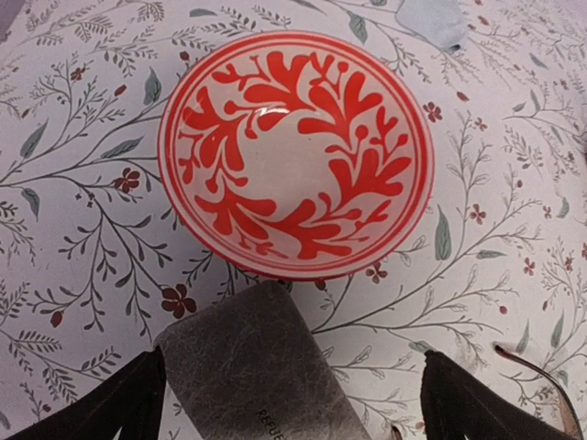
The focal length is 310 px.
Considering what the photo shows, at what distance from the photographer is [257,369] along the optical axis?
0.390 feet

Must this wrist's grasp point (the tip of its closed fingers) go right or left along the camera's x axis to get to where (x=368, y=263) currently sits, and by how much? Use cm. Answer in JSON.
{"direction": "right", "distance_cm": 2.7}

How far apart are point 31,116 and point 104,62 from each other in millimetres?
69

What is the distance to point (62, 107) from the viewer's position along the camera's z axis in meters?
0.172

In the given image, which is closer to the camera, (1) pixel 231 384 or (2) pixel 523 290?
(1) pixel 231 384

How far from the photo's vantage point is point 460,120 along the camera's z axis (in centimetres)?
20.4

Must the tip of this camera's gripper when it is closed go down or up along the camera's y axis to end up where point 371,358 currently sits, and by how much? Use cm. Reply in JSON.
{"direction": "down", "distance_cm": 2.8}

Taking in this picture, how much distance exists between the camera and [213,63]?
0.128 metres

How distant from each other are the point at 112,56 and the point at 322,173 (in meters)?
0.179

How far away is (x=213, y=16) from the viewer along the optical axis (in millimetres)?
203

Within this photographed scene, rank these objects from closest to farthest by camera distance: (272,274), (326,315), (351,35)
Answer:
(272,274) → (326,315) → (351,35)

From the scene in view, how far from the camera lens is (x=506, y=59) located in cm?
23.6

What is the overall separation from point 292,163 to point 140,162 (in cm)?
9.0

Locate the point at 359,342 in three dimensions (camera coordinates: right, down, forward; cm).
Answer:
(3.7, 6.9, 15.9)

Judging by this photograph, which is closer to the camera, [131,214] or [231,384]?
[231,384]

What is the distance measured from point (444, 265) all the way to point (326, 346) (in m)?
0.087

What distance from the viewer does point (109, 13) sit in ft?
0.645

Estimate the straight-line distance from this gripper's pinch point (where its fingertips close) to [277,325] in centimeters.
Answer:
3.2

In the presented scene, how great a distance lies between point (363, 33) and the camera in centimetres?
21.4

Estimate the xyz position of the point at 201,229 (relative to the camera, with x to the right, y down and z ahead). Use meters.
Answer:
(-0.032, 0.005, 0.107)

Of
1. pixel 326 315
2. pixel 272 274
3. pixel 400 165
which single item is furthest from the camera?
pixel 326 315

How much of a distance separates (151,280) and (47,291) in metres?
0.072

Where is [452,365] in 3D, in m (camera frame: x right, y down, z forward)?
(0.049, 0.045, 0.079)

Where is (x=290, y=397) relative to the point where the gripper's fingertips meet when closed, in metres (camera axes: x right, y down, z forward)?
(-0.001, 0.025, 0.024)

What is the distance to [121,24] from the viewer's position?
0.194 meters

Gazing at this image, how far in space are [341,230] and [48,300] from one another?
17.3 cm

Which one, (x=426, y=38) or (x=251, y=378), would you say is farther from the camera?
(x=426, y=38)
